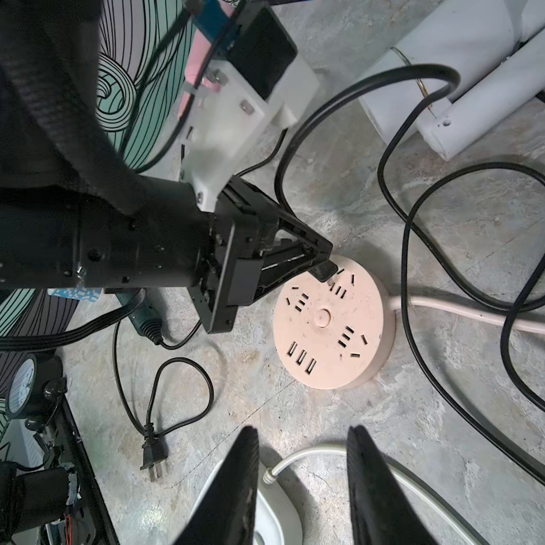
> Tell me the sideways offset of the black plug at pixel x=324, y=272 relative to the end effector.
right 2.3 centimetres
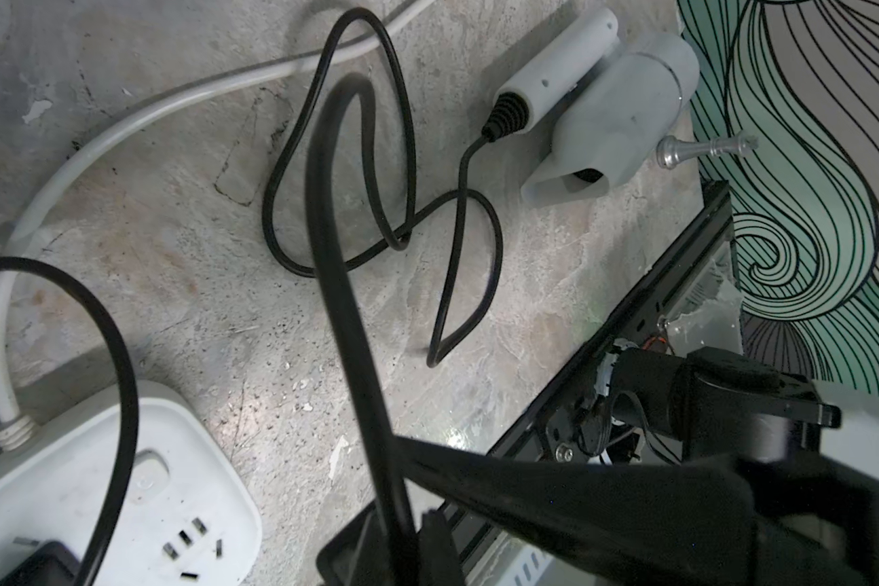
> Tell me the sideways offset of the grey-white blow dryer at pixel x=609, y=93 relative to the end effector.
right 13.9 centimetres
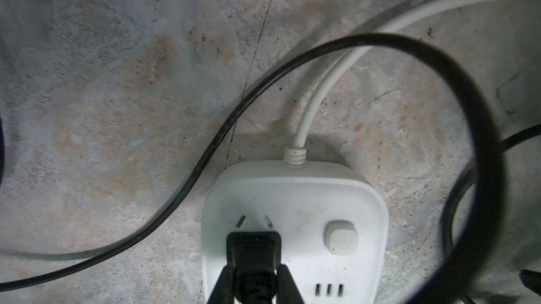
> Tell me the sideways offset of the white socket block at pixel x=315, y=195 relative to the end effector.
right 2.9 centimetres
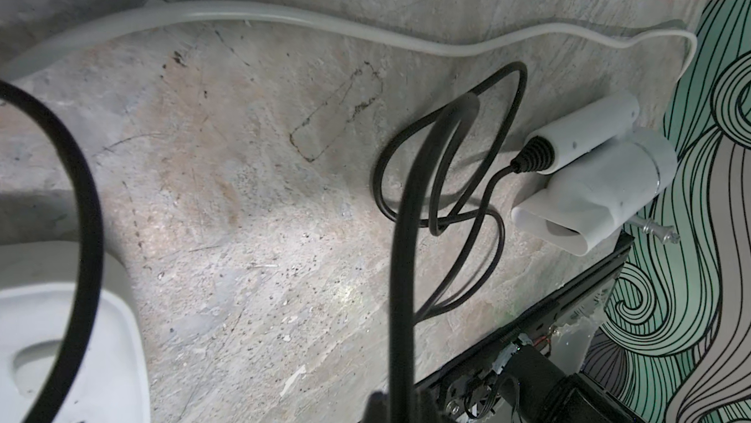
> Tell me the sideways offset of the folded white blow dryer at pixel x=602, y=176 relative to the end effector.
right 16.5 centimetres
